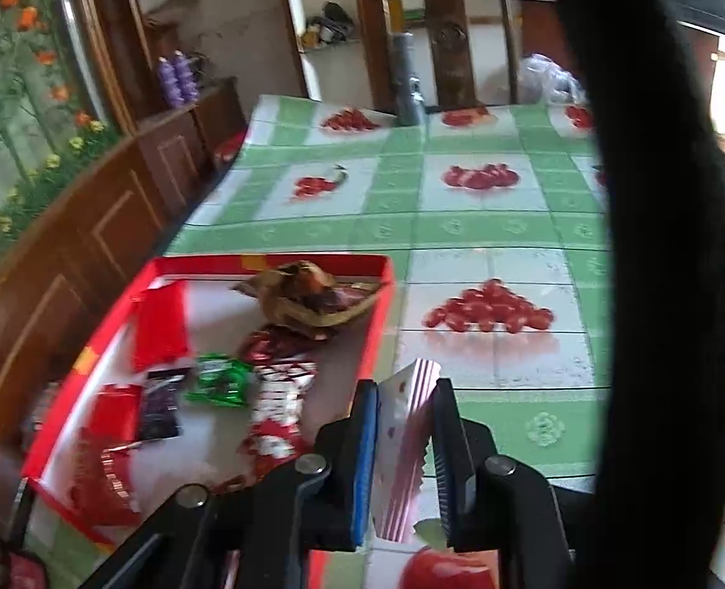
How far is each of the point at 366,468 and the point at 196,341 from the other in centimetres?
25.8

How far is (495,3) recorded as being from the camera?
1129 millimetres

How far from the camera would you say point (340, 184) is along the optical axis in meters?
0.453

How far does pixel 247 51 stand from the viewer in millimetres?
1388

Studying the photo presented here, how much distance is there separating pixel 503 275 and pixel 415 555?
21.6 centimetres

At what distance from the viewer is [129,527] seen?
0.182m

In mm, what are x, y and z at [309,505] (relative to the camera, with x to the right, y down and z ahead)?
(-12, 43, 70)

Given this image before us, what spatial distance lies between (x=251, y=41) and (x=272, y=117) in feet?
3.797

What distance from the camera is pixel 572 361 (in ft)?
0.748

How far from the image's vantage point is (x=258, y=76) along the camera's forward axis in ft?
4.799

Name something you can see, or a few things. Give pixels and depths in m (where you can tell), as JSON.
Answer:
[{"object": "red tray", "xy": [370, 333]}, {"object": "white packet", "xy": [402, 450], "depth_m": 0.103}]

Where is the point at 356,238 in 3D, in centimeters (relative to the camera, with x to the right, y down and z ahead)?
(-0.6, -5.4, 36.7)

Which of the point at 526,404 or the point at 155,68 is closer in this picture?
the point at 526,404

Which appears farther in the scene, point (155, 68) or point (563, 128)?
point (155, 68)

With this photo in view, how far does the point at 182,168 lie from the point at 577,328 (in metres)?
1.451

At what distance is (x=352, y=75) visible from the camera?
136.0cm

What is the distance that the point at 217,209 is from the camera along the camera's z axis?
1.551 ft

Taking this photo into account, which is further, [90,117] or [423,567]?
[90,117]
